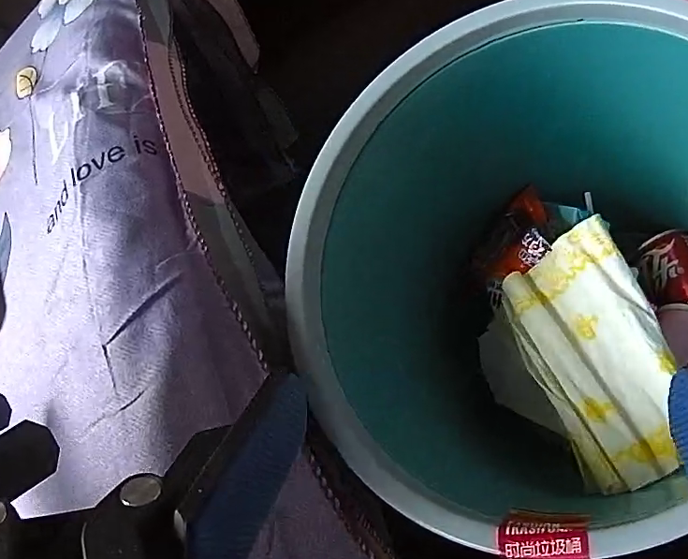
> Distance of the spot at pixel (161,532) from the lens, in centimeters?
Roughly 7.8 centimeters.
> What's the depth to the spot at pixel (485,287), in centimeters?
Roughly 33.2 centimeters.
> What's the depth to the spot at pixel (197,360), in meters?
Roughly 0.217 meters.
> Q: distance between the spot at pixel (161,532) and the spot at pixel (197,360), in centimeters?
Roughly 14.2 centimeters.
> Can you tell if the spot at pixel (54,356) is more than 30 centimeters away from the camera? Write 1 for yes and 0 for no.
0
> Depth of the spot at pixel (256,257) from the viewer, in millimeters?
Roughly 307 millimeters.
